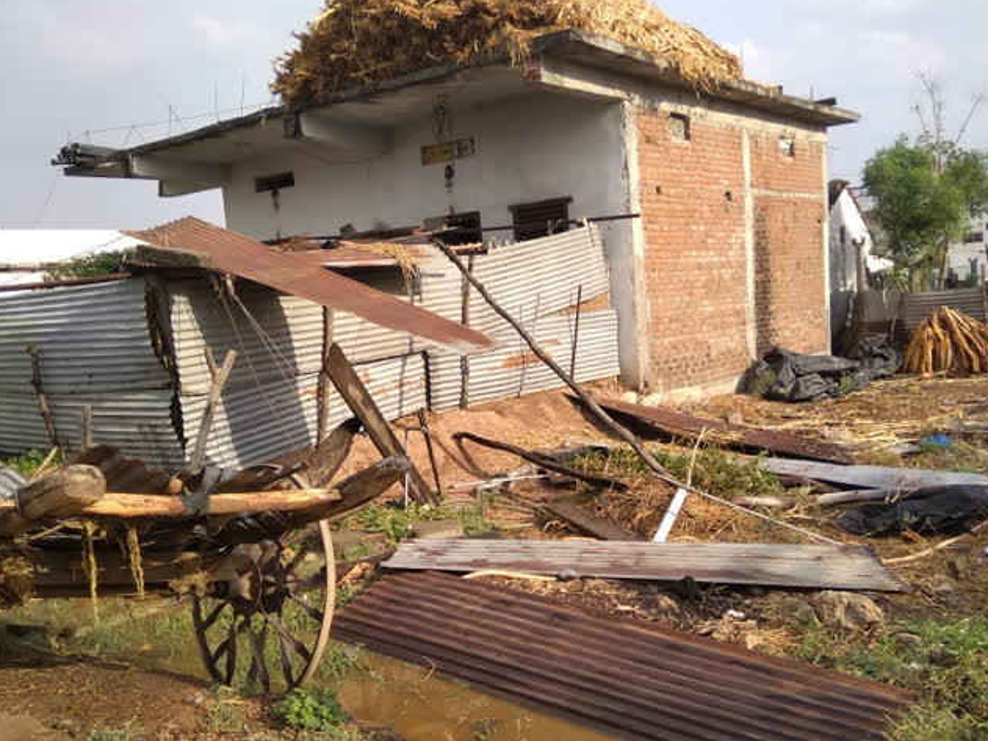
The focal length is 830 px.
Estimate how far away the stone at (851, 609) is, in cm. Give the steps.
Edge pixels: (811, 606), (884, 616)
True size ≈ 40.6 cm
Apparent size = √((884 − 811)² + (616 − 606)²) = 74 px
Distance = focal length × true size ÷ apparent size = 830 × 40.6 ÷ 74 = 455.4 cm
